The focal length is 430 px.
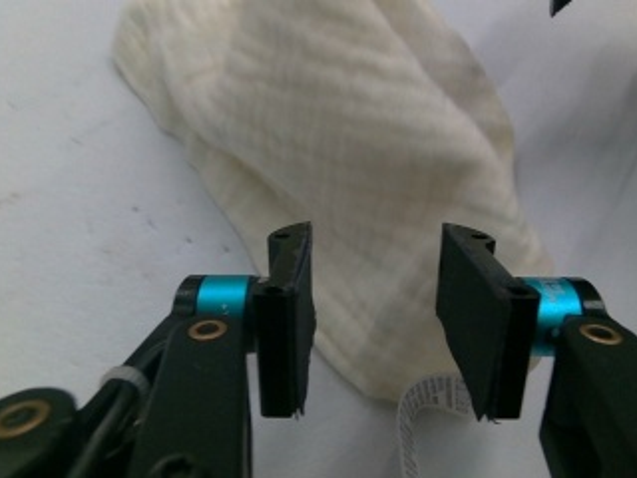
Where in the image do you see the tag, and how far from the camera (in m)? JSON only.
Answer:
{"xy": [432, 401], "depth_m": 0.125}

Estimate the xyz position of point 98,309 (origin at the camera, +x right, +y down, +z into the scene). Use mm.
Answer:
(-71, 23, 142)

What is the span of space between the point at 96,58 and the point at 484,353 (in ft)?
0.761

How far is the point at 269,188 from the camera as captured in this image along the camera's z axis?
16.4cm

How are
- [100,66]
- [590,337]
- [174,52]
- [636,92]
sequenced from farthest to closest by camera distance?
[636,92], [100,66], [174,52], [590,337]

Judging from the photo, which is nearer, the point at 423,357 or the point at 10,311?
the point at 423,357

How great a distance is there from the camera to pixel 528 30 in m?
0.274

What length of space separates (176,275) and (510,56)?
229 mm

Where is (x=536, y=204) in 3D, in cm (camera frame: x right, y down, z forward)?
(9.5, -1.5, 18.3)

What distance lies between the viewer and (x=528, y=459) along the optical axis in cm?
12.3

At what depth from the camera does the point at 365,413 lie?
0.128 m

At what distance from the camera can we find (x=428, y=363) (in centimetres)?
10.2

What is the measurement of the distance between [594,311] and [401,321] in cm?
4.1

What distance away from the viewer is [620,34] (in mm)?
281

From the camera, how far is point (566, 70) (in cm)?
24.9

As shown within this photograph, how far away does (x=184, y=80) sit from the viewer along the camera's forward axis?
0.176 metres

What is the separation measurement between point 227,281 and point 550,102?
219 millimetres

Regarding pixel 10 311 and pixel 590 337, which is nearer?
pixel 590 337
